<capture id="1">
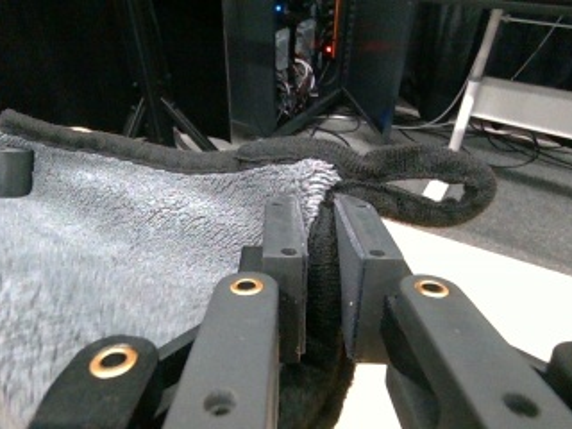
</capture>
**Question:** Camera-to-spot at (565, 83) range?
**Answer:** 1.5 metres.

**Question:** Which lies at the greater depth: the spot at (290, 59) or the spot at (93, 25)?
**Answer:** The spot at (290, 59).

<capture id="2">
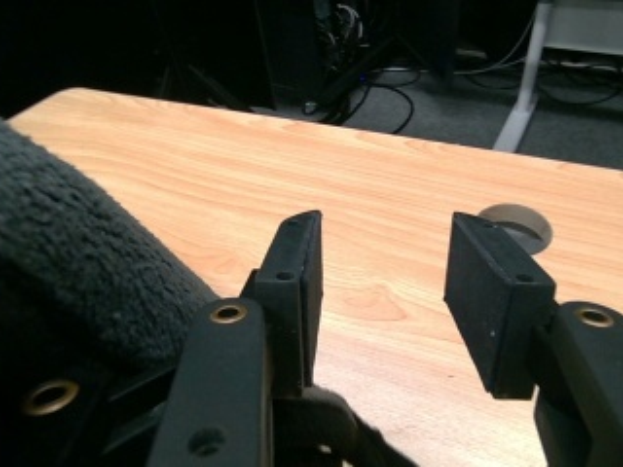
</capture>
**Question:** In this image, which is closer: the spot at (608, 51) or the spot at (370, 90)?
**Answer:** The spot at (608, 51).

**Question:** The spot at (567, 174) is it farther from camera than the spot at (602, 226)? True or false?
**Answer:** True.

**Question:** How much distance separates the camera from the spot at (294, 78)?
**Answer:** 1.5 metres.

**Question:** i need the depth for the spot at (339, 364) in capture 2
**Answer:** 0.2 metres.

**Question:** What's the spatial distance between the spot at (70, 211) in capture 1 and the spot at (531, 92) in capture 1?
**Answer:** 1.5 metres.

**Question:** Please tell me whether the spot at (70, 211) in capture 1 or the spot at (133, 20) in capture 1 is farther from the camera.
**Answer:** The spot at (133, 20) in capture 1.

